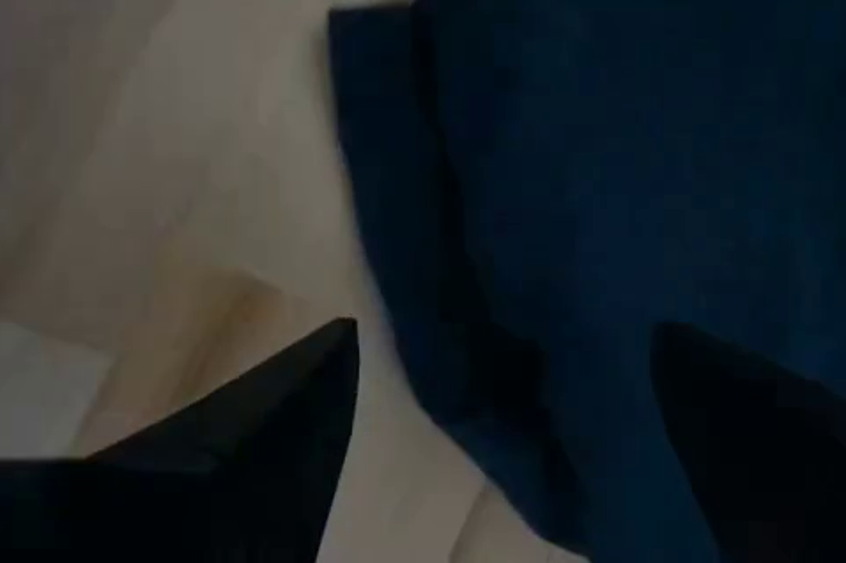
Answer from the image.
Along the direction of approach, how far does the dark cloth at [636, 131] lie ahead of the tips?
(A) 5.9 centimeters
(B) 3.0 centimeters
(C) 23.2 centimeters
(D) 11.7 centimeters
(A) 5.9 centimeters
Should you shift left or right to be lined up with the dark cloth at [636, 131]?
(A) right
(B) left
(A) right
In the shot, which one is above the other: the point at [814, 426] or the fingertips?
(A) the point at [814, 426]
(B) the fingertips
(B) the fingertips
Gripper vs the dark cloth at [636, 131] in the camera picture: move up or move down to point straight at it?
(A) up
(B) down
(A) up
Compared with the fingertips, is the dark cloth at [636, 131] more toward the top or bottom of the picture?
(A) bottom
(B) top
(B) top
